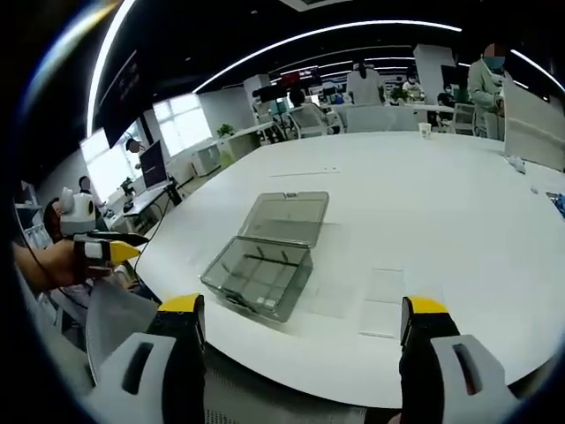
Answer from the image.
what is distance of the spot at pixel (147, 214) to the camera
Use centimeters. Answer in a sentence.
The range from the camera to the spot at pixel (147, 214) is 222.5 cm.

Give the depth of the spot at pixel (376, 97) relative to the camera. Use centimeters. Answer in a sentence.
The estimated depth of the spot at pixel (376, 97) from the camera is 191.3 cm.

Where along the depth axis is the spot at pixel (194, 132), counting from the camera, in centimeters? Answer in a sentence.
The spot at pixel (194, 132) sits 430.3 cm from the camera.

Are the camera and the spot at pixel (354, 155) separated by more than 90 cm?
nope

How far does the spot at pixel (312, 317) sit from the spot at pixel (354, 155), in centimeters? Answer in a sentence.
A string stretched from the spot at pixel (354, 155) to the spot at pixel (312, 317) would measure 64.6 cm.

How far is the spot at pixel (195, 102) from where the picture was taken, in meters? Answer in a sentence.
Looking through the camera, the spot at pixel (195, 102) is about 4.111 m away.

